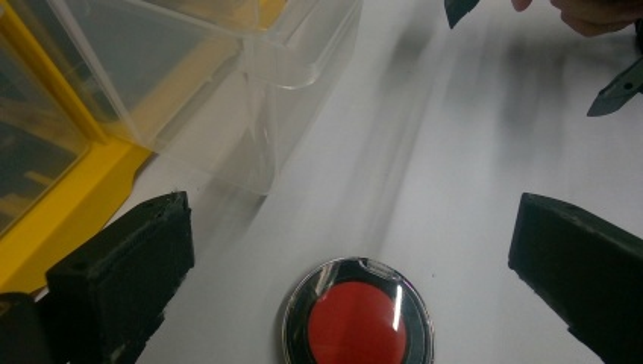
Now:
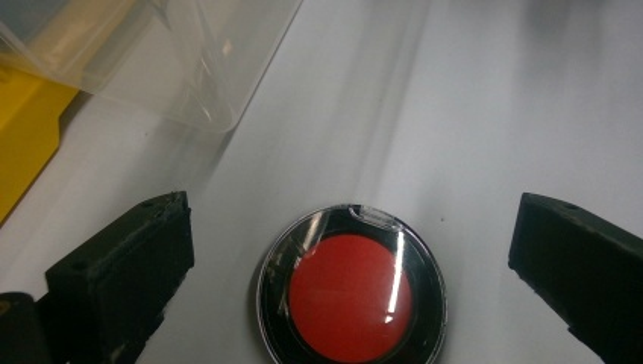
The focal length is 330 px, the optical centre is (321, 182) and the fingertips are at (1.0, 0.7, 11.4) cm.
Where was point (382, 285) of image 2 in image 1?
[383, 325]
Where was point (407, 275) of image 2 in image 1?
[403, 318]
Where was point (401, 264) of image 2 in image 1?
[398, 308]
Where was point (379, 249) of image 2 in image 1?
[381, 295]
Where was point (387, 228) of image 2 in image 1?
[388, 278]
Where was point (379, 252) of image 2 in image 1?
[381, 297]
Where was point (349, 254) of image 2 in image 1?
[356, 298]
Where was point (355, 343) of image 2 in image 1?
out of view
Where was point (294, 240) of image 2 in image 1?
[313, 284]
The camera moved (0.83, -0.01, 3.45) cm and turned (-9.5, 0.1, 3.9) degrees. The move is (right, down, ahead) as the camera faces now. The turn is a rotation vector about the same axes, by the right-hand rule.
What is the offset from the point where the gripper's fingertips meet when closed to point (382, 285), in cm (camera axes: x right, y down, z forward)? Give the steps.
Same point in image 1: (383, 325)
Lens distortion: small
Without the rotation = (383, 325) rotated by (9.5, -0.1, -3.9) degrees = (386, 260)
Parallax in y = 260 - 285 = -25 px
Pixels from centre = 260 - 182 = 78 px
Depth = (focal length · move down - pixels from centre · move ahead) / parallax = (330 · (-0.01) - 78 · 3.45) / (-25) = (-3.3 - 269.1) / (-25) = -272.4 / (-25) = 10.9 cm
Right of the camera = (x - centre x) · depth / focal length = (382 - 321) · 10.9 / 330 = 2.0 cm
Down from the camera = (y - centre y) · depth / focal length = (285 - 182) · 10.9 / 330 = 3.4 cm
Offset = (right, down, depth) - fingertips = (2.0, 3.4, 10.9) - (1.0, 0.7, 11.4) = (1.0, 2.7, -0.5) cm
Between the fingers? no
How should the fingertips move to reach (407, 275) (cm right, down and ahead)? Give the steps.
Same point in image 1: (403, 318)
Lens distortion: small
Without the rotation = (403, 318) rotated by (9.5, -0.1, -3.9) degrees = (405, 252)
Parallax in y = 252 - 275 = -23 px
Pixels from centre = 252 - 182 = 70 px
Depth = (focal length · move down - pixels from centre · move ahead) / parallax = (330 · (-0.01) - 70 · 3.45) / (-23) = (-3.3 - 241.5) / (-23) = -244.8 / (-23) = 10.6 cm
Right of the camera = (x - centre x) · depth / focal length = (407 - 321) · 10.6 / 330 = 2.8 cm
Down from the camera = (y - centre y) · depth / focal length = (275 - 182) · 10.6 / 330 = 3.0 cm
Offset = (right, down, depth) - fingertips = (2.8, 3.0, 10.6) - (1.0, 0.7, 11.4) = (1.8, 2.3, -0.8) cm
Between the fingers? no
